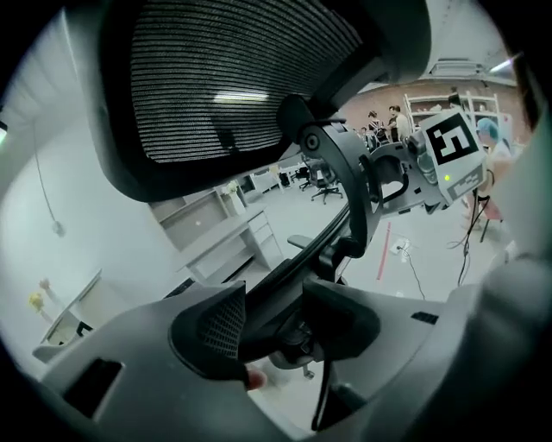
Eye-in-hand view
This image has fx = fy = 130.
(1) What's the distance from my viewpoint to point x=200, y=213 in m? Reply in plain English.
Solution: From the viewpoint of this photo, point x=200, y=213 is 1.24 metres away.
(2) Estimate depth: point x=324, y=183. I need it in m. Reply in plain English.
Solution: Looking through the camera, point x=324, y=183 is about 2.33 metres away.
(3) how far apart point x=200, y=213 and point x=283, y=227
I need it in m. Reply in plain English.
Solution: Measured in 3D, the distance from point x=200, y=213 to point x=283, y=227 is 1.36 metres.
